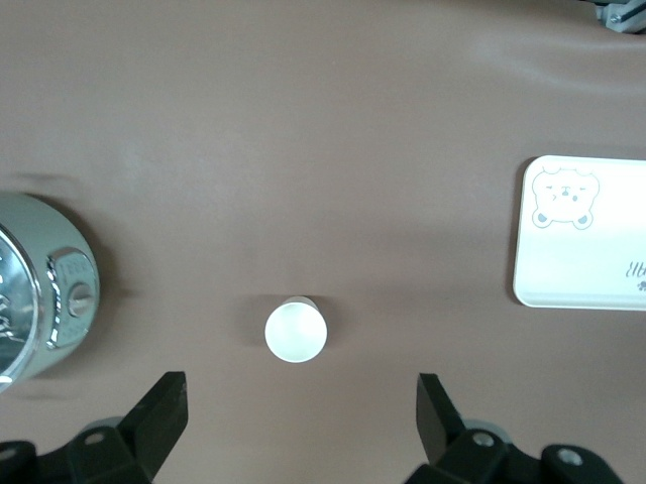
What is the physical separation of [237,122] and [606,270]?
583mm

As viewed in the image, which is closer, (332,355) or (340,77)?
(340,77)

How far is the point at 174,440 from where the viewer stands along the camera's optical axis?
13.8cm

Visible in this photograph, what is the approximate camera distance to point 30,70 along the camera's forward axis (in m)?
0.519

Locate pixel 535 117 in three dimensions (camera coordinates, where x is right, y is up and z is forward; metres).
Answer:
(0.301, 0.186, 0.558)

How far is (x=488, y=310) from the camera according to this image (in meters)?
0.584

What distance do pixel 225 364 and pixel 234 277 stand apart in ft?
0.428

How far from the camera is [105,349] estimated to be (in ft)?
1.848

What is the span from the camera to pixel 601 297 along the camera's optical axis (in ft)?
1.924

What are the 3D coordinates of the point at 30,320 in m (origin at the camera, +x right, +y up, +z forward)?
(-0.371, -0.093, 0.487)

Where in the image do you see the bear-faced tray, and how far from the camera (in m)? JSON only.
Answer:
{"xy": [575, 238], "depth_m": 0.576}

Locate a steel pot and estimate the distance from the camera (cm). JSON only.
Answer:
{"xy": [40, 292], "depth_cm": 42.4}

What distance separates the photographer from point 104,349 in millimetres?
563

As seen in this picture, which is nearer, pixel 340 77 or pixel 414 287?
pixel 340 77

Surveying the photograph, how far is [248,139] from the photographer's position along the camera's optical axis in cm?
54.2

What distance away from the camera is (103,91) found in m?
0.526

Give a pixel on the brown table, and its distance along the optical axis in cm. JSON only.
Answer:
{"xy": [303, 121], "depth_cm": 54.3}

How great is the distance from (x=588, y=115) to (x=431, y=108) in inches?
9.16

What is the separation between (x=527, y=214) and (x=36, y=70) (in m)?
0.708
